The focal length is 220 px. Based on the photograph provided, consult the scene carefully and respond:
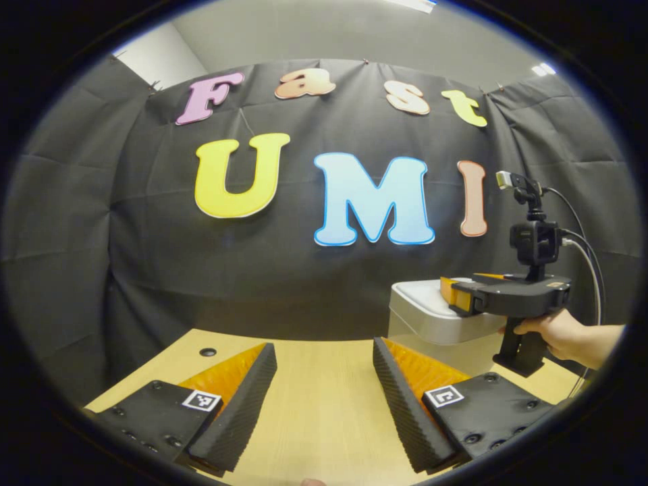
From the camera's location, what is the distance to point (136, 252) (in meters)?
0.64

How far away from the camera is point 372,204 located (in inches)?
26.96

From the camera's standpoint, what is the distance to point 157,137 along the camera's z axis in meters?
0.64

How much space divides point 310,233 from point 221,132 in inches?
22.27

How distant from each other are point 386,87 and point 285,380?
1.29 meters

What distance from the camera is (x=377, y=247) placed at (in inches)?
27.38

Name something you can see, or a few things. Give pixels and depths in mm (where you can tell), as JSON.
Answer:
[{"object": "garbage bin", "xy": [429, 324]}, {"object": "black cloth wall", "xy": [267, 277], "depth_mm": 676}]

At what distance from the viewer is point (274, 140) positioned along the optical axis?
2.185 feet

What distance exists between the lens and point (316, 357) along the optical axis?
0.59 meters

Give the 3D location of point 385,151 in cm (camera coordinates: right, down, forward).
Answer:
(22.6, -37.7, 70.0)

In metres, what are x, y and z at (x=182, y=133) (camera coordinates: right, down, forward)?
(-0.585, -0.520, 0.648)

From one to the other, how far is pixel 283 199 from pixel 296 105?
451mm

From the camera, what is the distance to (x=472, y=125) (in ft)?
2.40

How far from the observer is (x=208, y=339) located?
0.64 m

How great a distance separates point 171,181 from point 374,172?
756 mm
